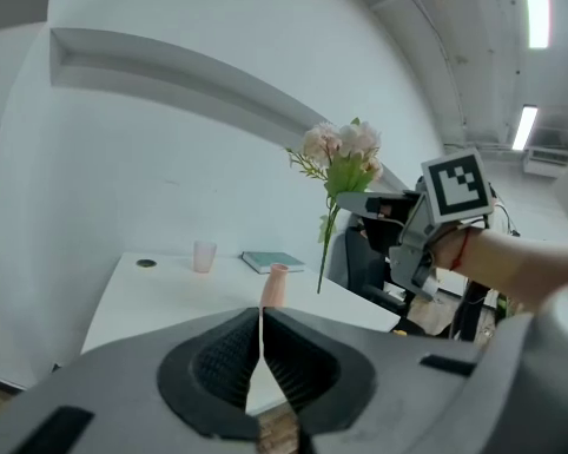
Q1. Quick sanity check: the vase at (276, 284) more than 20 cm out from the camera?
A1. Yep

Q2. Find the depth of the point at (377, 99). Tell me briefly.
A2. Roughly 98.1 cm.

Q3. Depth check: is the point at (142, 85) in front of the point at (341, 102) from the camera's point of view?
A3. Yep

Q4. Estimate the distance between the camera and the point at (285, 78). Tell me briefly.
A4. Around 55.9 cm.

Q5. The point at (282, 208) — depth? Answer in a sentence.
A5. I'd estimate 87.1 cm.

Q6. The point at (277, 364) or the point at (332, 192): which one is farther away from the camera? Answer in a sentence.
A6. The point at (332, 192) is farther.

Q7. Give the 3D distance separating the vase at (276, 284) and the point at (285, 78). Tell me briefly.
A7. roughly 72.0 cm

